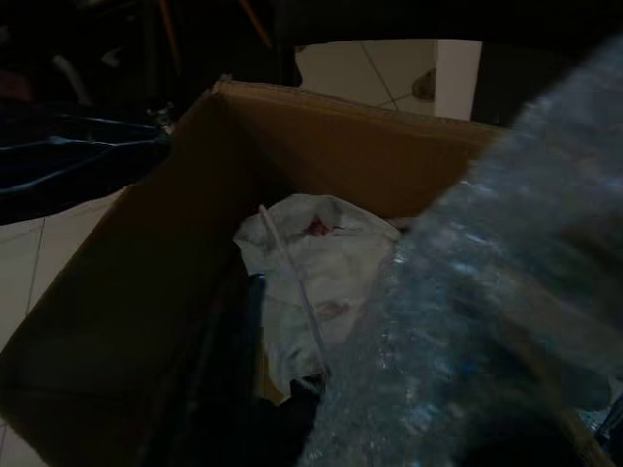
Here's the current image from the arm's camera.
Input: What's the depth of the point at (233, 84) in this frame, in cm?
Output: 35.5 cm
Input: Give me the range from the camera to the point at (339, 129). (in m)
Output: 0.324 m
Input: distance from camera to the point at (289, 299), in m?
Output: 0.390 m
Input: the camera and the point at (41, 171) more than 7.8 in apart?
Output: No
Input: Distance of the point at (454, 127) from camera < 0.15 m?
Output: No
